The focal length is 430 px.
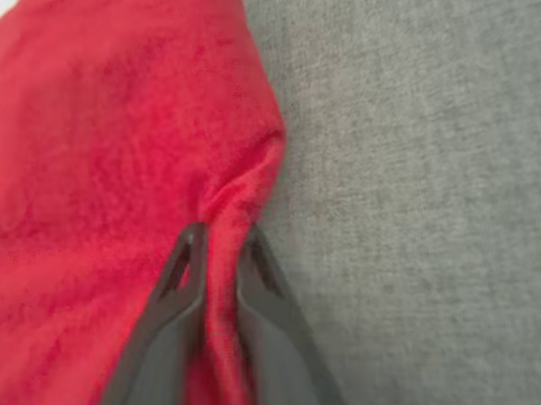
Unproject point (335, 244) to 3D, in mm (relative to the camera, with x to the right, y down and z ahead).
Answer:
(14, 9, 94)

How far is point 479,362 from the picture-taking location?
7.9cm

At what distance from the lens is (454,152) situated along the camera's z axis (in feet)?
0.297

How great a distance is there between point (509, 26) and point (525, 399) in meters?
0.070

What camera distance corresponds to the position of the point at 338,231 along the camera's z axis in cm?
9.5

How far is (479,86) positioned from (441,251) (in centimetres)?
3.4

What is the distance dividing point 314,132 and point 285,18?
0.037m

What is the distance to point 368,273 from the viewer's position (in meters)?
0.090

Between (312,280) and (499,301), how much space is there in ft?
0.108

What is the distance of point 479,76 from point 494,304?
4.5 centimetres

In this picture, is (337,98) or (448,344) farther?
(337,98)

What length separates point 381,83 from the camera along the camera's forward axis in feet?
0.332

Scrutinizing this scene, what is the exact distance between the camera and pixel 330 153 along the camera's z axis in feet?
0.329

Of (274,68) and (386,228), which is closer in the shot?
(386,228)

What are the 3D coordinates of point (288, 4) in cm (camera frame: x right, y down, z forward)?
(0.5, -5.4, 12.0)

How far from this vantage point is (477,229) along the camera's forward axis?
0.279 feet

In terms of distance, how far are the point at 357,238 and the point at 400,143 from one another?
22 millimetres

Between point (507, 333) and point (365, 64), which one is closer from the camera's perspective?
point (507, 333)

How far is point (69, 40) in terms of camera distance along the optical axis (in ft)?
0.316

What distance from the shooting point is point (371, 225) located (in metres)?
0.092

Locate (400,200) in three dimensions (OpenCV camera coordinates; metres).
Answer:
(0.026, 0.000, 0.092)
